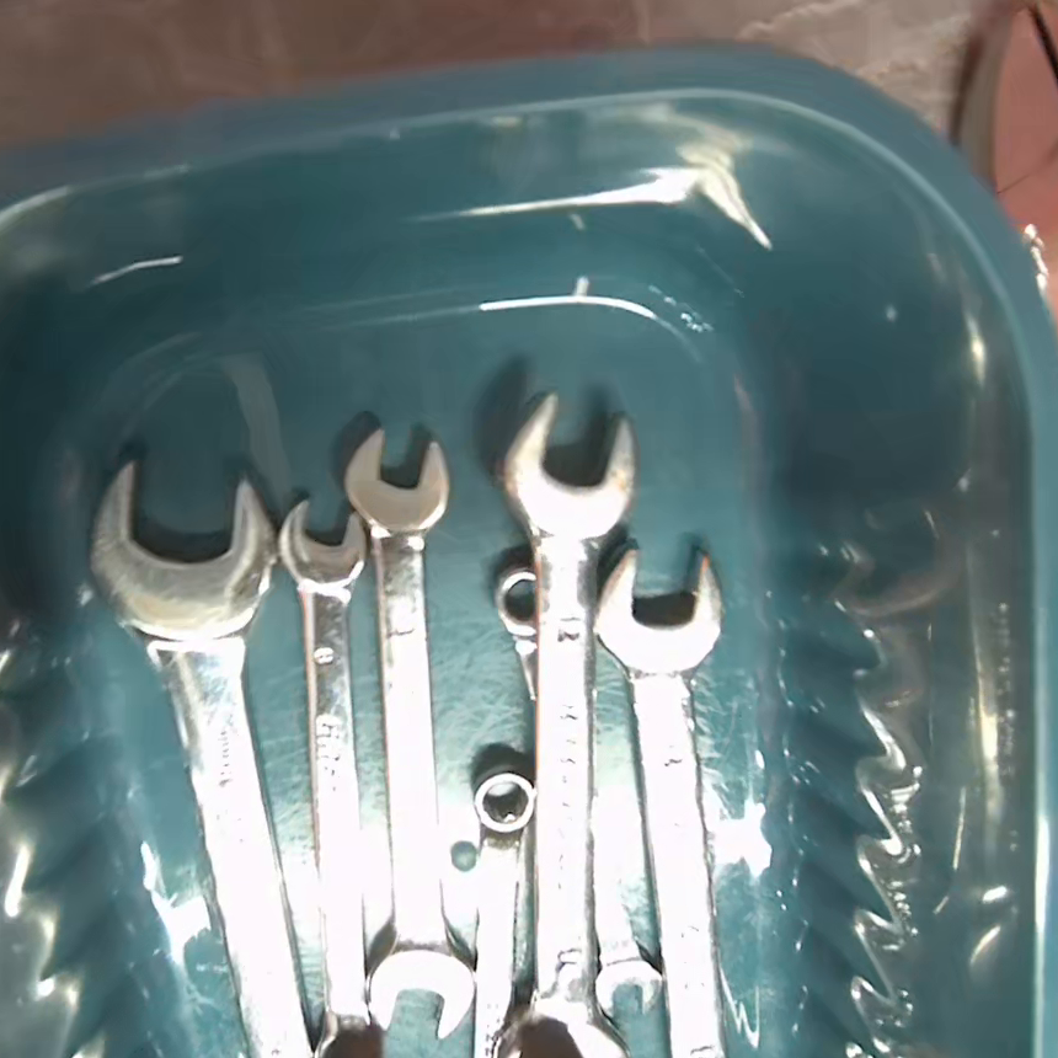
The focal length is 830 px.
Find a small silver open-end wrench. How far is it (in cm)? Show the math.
Location: (324, 564)
Edges: (322, 541), (367, 979)
Size in the image = sqrt((367 - 322)**2 + (979 - 541)**2) = 440 px
Physical size ~ 9.1 cm
Distance from the camera = focal length * physical size / size in the image = 830 * 9.1 / 440 = 17.2 cm
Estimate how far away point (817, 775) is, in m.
0.170
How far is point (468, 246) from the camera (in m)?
0.145
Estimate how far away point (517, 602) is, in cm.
16.8
